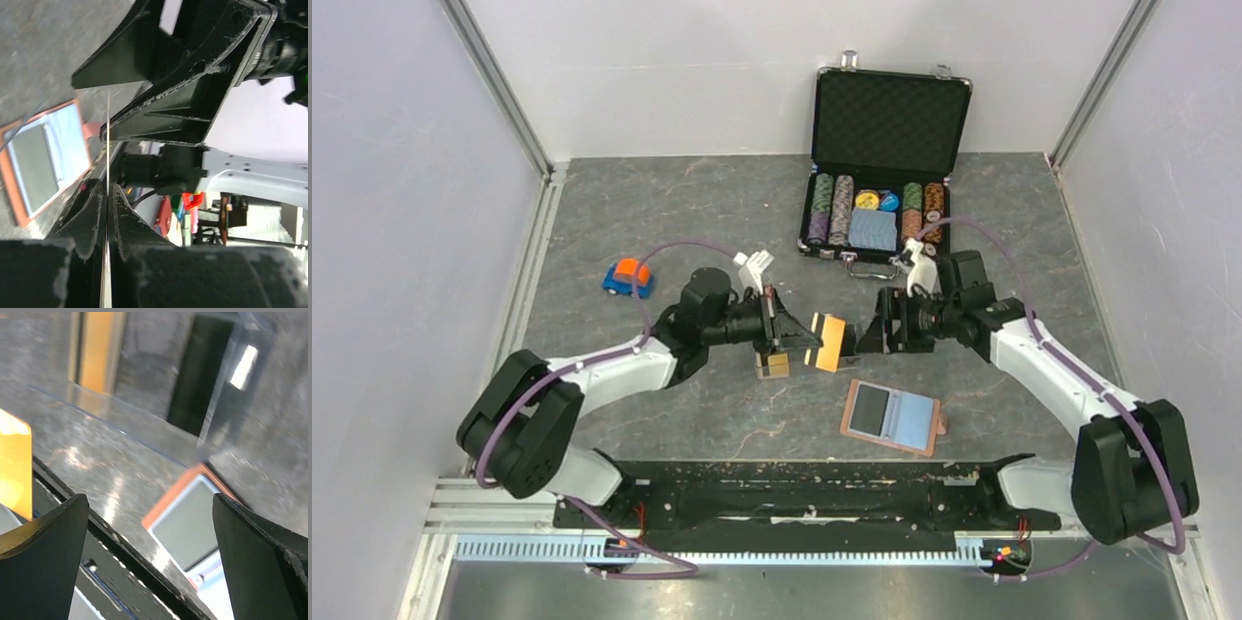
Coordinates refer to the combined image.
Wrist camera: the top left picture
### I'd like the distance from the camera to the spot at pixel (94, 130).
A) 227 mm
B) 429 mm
B

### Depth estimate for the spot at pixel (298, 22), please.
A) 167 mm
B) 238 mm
B

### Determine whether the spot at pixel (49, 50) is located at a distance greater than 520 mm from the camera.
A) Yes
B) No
B

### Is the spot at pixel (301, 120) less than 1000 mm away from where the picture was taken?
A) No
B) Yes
B

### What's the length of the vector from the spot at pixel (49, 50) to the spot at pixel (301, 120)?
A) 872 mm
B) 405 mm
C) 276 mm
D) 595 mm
D

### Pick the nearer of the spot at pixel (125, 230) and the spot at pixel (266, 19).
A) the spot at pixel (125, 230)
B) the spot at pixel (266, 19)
A

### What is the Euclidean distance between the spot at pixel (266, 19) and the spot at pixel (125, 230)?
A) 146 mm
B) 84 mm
A

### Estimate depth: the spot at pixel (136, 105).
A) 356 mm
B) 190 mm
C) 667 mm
B

